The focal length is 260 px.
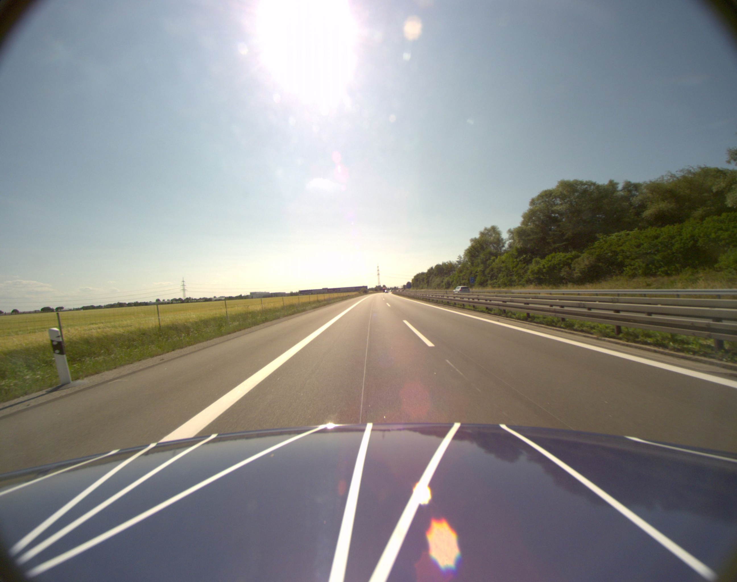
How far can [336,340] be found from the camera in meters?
9.04

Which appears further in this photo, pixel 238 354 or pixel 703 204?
pixel 703 204

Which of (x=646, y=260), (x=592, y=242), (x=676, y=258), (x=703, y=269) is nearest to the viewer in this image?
(x=703, y=269)

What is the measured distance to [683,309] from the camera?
647 cm

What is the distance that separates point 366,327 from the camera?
11.3 metres

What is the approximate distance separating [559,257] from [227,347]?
41.2m

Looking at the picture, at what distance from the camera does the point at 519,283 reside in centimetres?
4486

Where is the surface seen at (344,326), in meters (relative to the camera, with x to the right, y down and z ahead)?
(-1.17, 1.54, 12.03)

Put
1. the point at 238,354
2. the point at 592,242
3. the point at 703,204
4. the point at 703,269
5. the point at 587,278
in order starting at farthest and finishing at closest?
the point at 703,204, the point at 592,242, the point at 587,278, the point at 703,269, the point at 238,354

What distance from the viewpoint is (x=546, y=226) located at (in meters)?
41.3

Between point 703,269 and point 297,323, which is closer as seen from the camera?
point 297,323

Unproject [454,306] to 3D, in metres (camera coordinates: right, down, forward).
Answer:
(6.69, 1.00, 20.51)

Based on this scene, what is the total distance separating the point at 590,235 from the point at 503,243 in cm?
4522

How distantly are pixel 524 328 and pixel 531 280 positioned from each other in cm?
3750

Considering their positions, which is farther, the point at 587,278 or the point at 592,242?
the point at 592,242

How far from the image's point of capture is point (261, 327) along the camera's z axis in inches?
516

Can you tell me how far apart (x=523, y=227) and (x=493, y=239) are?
105 ft

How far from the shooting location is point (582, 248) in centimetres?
3521

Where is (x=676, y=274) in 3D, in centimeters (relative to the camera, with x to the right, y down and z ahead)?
(2673, -173, 2255)

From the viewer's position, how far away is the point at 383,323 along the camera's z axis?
40.8ft

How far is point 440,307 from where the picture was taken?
848 inches

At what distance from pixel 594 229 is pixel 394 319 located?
3999cm

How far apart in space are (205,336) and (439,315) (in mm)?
11600
